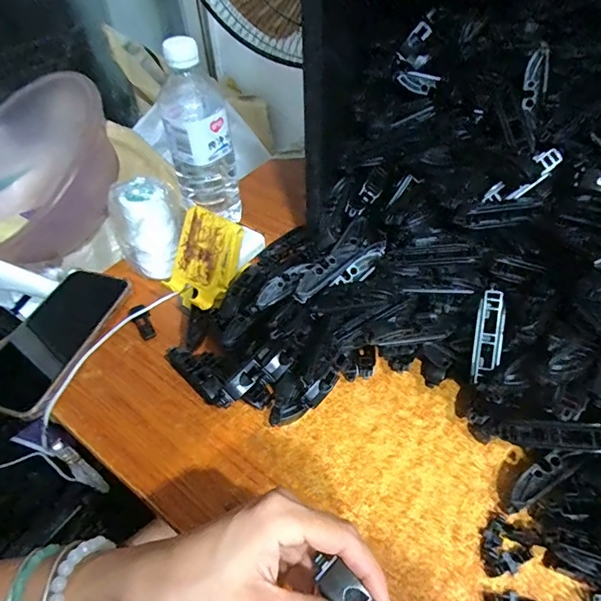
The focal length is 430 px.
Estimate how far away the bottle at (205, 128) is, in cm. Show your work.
Edge pixels: (175, 36), (218, 215)
Physical span ≈ 20.9 cm
Span in the image = √((218 − 175)² + (215 − 36)²) = 184 px
Distance = focal length × physical span ÷ span in the image = 430 × 20.9 ÷ 184 = 48.8 cm
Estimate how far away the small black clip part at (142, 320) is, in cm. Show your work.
Edge pixels: (136, 306), (149, 340)
Physical span ≈ 3.8 cm
Span in the image = √((149 − 136)² + (340 − 306)²) = 36 px
Distance = focal length × physical span ÷ span in the image = 430 × 3.8 ÷ 36 = 45.4 cm
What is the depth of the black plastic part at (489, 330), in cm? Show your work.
Edge pixels: (487, 289), (477, 382)
Physical span ≈ 7.5 cm
Span in the image = √((487 − 477)² + (382 − 289)²) = 94 px
Distance = focal length × physical span ÷ span in the image = 430 × 7.5 ÷ 94 = 34.3 cm
